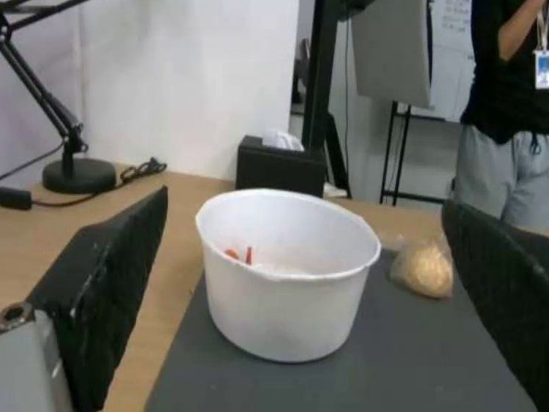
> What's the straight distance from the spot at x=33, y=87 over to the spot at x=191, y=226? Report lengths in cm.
41.0 centimetres
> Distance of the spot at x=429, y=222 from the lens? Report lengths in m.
0.853 metres
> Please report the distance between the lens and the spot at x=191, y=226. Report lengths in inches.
26.8 inches
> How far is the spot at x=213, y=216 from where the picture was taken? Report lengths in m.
0.486 metres
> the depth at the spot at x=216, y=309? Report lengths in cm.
42.3 centimetres
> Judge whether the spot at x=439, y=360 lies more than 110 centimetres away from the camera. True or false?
false
